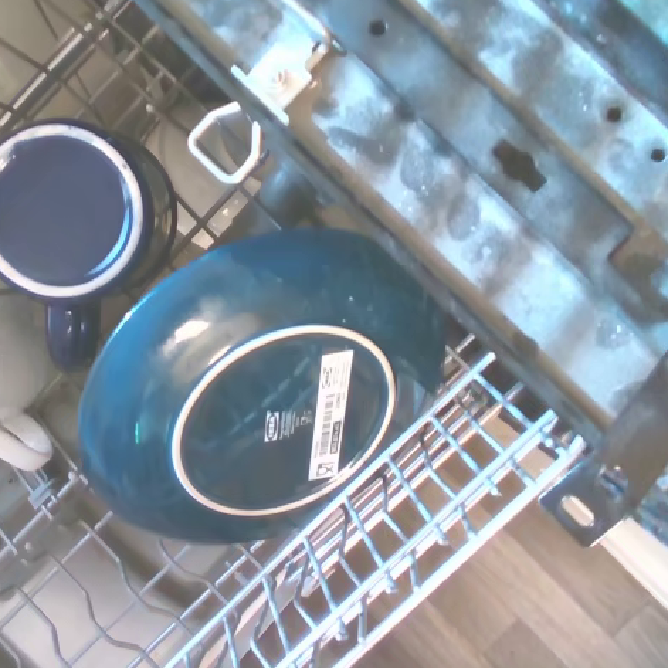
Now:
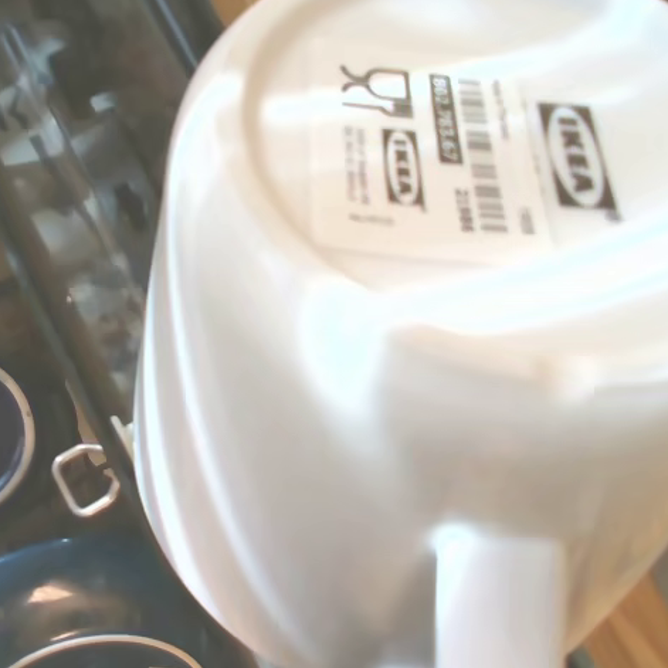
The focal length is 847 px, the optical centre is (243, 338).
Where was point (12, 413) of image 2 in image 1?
[108, 173]
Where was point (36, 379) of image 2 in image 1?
[120, 137]
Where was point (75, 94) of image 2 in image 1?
out of view
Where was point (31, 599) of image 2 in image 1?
[191, 323]
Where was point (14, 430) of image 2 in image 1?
[117, 188]
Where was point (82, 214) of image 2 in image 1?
out of view
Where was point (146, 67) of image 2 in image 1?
out of view
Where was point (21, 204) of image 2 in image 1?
out of view
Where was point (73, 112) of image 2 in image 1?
out of view
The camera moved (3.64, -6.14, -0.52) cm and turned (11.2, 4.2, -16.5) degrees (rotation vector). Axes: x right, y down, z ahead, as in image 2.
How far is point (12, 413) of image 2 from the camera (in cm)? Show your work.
In image 1: (108, 173)
Lens distortion: small
Corrected for the turn = (108, 173) rotated by (-11.2, -4.2, 16.5) degrees = (77, 298)
Shift in y = 298 - 413 = -115 px
Pixels from centre = 298 - 338 = -40 px
Depth = (focal length · move down - pixels from centre · move ahead) / shift = (847 · (-6.14) - (-40) · (-0.52)) / (-115) = (-5200.58 - 20.8) / (-115) = -5221.38 / (-115) = 45.4 cm
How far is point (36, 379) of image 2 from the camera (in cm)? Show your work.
In image 1: (120, 137)
Lens distortion: small
Corrected for the turn = (120, 137) rotated by (-11.2, -4.2, 16.5) degrees = (99, 268)
Shift in y = 268 - 379 = -111 px
Pixels from centre = 268 - 338 = -70 px
Depth = (focal length · move down - pixels from centre · move ahead) / shift = (847 · (-6.14) - (-70) · (-0.52)) / (-111) = (-5200.58 - 36.4) / (-111) = -5236.98 / (-111) = 47.2 cm
